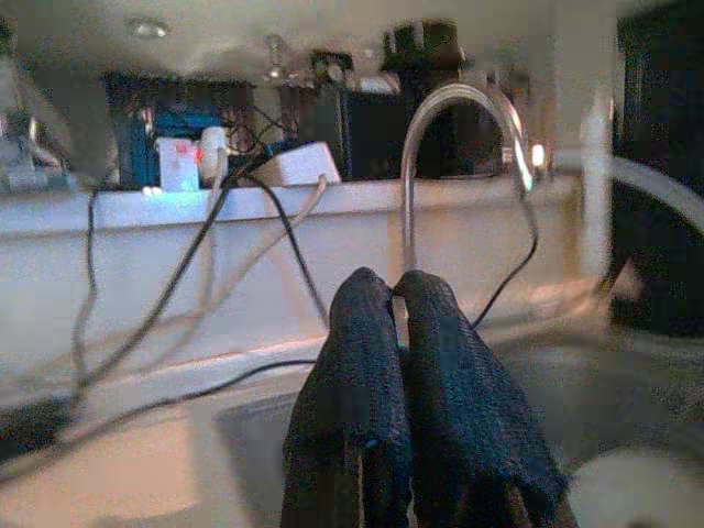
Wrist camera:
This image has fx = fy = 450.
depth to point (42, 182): 39 cm
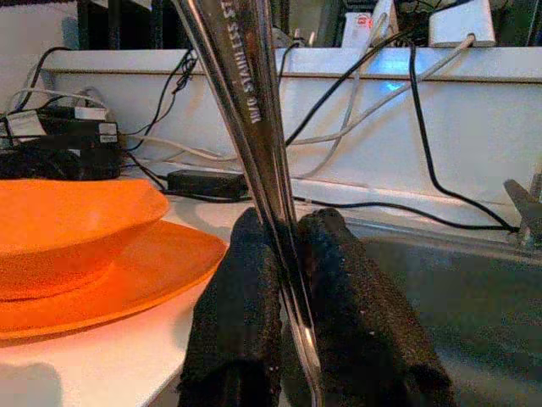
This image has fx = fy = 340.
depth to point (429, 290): 43 cm
